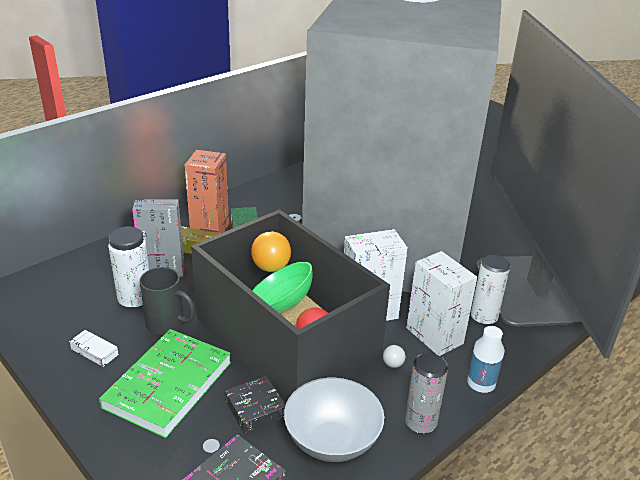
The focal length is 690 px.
Query: Which would the camera see as farther away: the spot at pixel x=59, y=445 or the bottle @ x=486, y=360?
a. the bottle @ x=486, y=360 b. the spot at pixel x=59, y=445
Result: b. the spot at pixel x=59, y=445
Query: Is it the spot at pixel x=187, y=285 or the spot at pixel x=388, y=285 that's farther from the camera?
a. the spot at pixel x=187, y=285 b. the spot at pixel x=388, y=285
Result: a. the spot at pixel x=187, y=285
Query: What is the distance between the camera and the monitor @ x=569, y=189?
a. 122 cm b. 454 cm c. 190 cm d. 294 cm
Result: a. 122 cm
